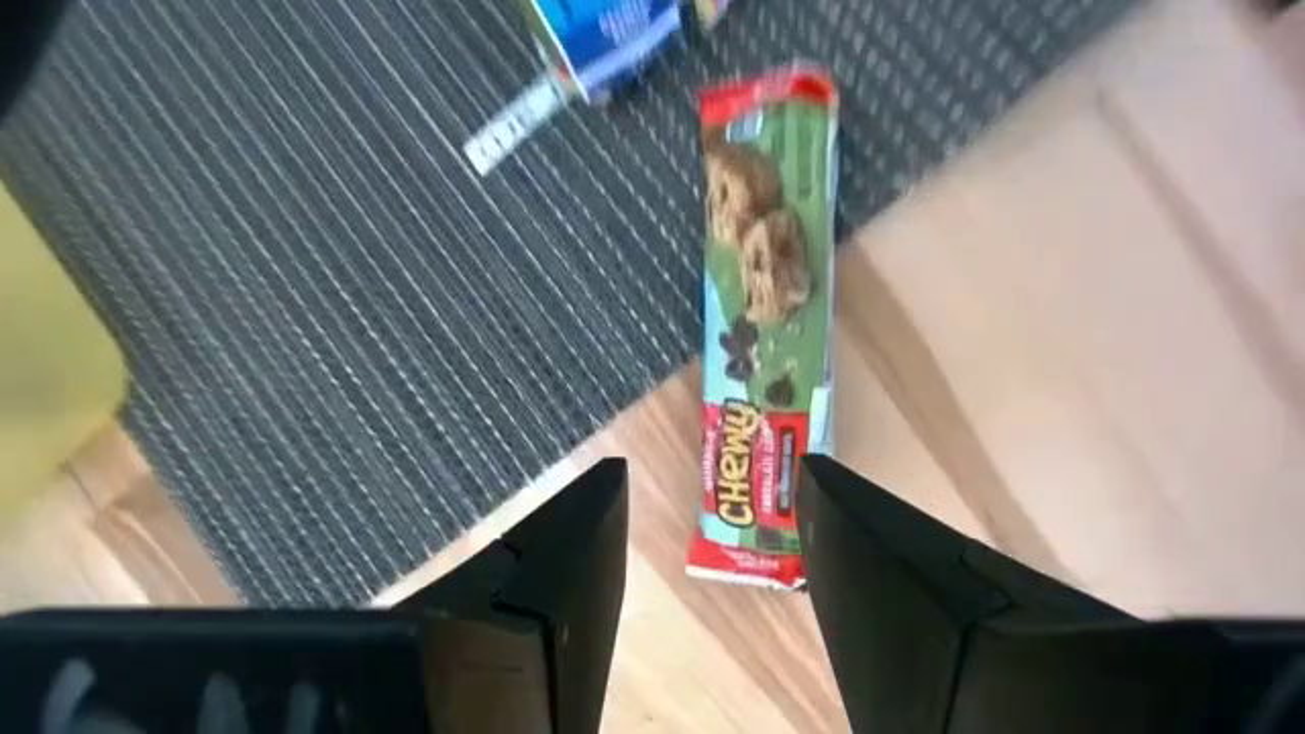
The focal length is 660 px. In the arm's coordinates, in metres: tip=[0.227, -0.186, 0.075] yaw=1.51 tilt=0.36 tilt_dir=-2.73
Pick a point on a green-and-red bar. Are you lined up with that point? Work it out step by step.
Green-and-red bar: at (759, 306)
Going straight down, the gripper lands at: (740, 438)
Gap right in the picture ≈ 0.005 m
Gap up in the picture ≈ 0.035 m
Picture right, in the arm's axes = (cos(yaw), sin(yaw)) = (cos(1.51), sin(1.51)) = (0.061, 0.998)
Picture up, in the arm's axes = (-sin(yaw), cos(yaw)) = (-0.998, 0.061)
Move = gap right · picture right + gap up · picture up = 0.005 · (0.061, 0.998) + 0.035 · (-0.998, 0.061) = (-0.035, 0.007) m
Target = tip + move = (0.227, -0.186) + (-0.035, 0.007) = (0.192, -0.179) m
Length of the move = √((-0.035)² + 0.007²) = 0.036 m
Lined up (within 0.02 m)? 0.036 ≥ 0.02, so no
